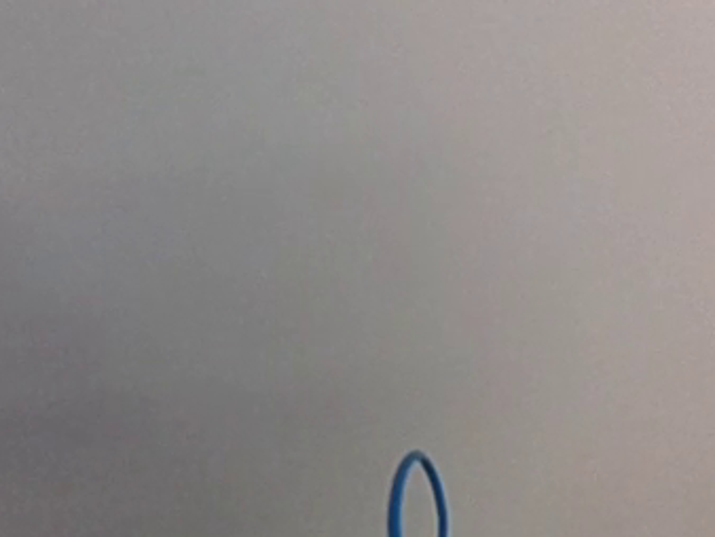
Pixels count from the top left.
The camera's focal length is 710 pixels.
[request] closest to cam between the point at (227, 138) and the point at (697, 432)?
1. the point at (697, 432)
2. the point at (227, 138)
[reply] 2
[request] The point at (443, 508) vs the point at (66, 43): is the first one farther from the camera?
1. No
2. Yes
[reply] 2
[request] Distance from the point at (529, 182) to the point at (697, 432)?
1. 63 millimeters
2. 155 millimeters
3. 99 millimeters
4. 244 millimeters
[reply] 4
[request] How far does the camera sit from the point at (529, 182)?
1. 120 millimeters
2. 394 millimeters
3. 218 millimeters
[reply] 2
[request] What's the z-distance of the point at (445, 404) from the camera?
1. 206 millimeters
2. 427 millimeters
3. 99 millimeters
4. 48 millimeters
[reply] 2
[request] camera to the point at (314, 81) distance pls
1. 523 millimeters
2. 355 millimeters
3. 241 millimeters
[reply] 2
